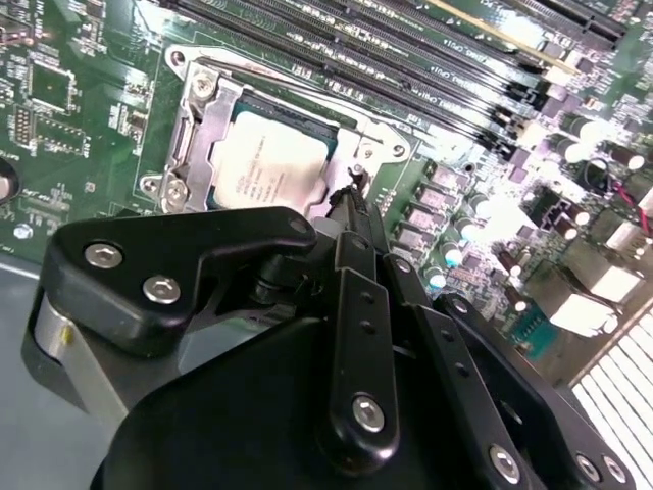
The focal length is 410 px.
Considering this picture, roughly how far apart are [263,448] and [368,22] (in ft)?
0.468

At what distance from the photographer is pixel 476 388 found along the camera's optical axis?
0.270 feet

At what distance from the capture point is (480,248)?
0.195 metres

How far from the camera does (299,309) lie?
0.372 ft

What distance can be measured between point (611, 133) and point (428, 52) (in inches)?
3.44

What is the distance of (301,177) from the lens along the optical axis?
17.0 cm

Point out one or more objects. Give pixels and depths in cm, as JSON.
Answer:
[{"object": "cpu", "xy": [267, 168], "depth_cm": 16.8}, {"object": "silver-framed socket", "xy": [199, 127], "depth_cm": 16.1}]

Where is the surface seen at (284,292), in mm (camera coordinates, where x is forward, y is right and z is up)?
(113, -11, -14)

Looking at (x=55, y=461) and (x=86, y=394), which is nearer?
(x=86, y=394)

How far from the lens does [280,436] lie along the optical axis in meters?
0.063

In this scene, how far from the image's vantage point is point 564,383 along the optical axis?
191 mm

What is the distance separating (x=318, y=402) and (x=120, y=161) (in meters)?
0.152

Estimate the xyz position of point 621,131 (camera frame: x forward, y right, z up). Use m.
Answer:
(0.168, 0.125, 0.046)

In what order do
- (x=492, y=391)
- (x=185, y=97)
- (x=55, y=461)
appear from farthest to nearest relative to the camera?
1. (x=55, y=461)
2. (x=185, y=97)
3. (x=492, y=391)

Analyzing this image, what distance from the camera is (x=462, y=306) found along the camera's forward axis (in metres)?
0.123

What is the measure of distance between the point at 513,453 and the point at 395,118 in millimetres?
129

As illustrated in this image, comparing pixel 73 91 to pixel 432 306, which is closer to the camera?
pixel 432 306

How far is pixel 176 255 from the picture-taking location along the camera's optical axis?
82mm
